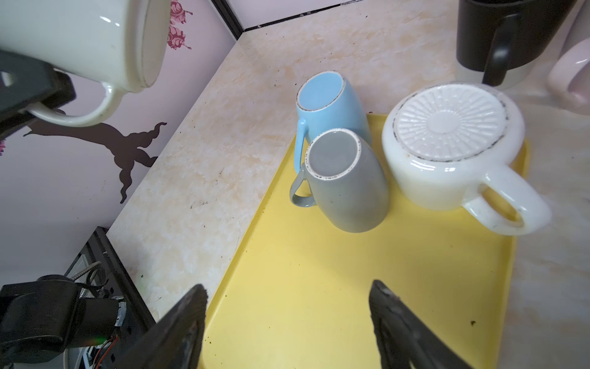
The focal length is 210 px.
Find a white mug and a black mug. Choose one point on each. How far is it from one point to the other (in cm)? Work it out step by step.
White mug: at (453, 136), depth ~ 15.9 cm
Black mug: at (507, 31), depth ~ 17.7 cm
Offset in the image plane ~ 10.7 cm
Depth offset = 17.7 - 15.9 = 1.8 cm
Straight-line distance = sqrt(offset in the image plane**2 + depth offset**2) = sqrt(10.7**2 + 1.8**2) = 10.9 cm
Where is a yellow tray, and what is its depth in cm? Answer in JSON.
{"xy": [289, 317], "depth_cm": 23.8}
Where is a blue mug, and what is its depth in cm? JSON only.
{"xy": [328, 101], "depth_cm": 21.7}
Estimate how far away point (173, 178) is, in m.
0.497
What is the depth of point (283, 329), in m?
0.235
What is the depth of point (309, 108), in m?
0.226
